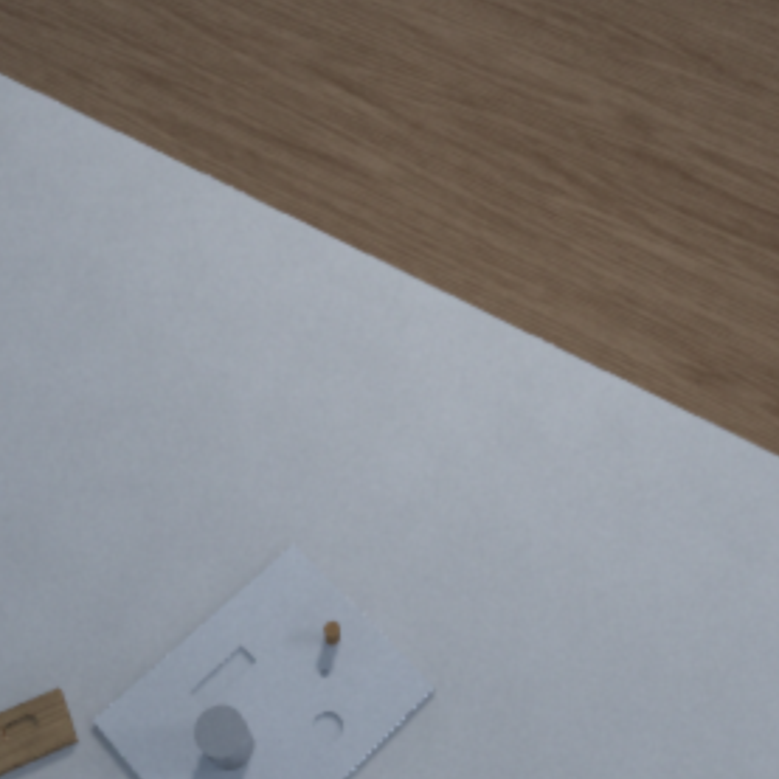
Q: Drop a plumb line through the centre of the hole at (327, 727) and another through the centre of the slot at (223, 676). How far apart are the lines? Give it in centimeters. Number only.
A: 9.1
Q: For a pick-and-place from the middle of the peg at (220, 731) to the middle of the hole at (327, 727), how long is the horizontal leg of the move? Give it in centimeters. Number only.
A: 7.5
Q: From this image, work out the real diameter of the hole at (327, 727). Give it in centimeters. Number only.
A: 2.4
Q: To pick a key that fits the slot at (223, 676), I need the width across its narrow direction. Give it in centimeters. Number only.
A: 1.8
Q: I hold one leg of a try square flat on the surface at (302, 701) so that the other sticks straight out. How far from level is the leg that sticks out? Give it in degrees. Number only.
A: 89
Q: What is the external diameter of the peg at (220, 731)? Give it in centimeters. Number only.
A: 3.6
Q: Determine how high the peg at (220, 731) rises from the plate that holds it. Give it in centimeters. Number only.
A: 6.7
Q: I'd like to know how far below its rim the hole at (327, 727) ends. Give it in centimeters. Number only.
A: 0.5
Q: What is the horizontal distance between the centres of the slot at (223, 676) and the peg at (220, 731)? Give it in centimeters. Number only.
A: 5.3
